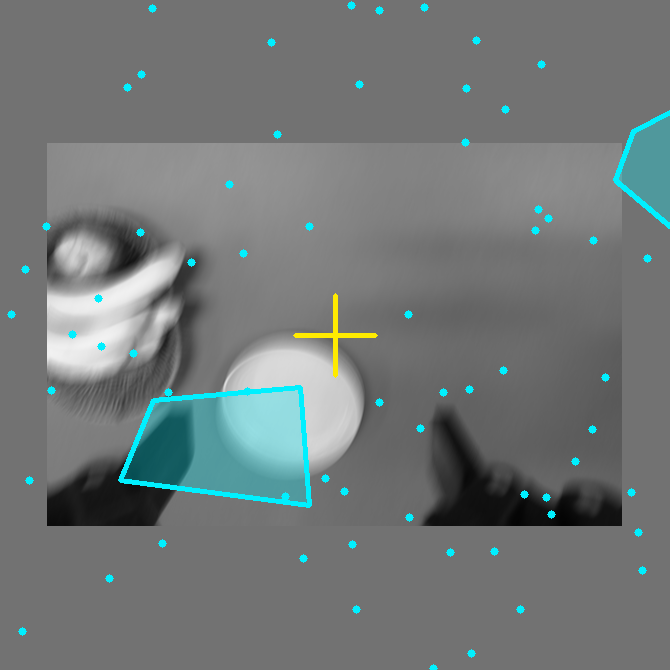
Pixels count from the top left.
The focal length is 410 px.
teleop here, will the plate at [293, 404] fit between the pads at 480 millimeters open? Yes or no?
Yes
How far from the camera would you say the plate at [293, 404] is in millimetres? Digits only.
590
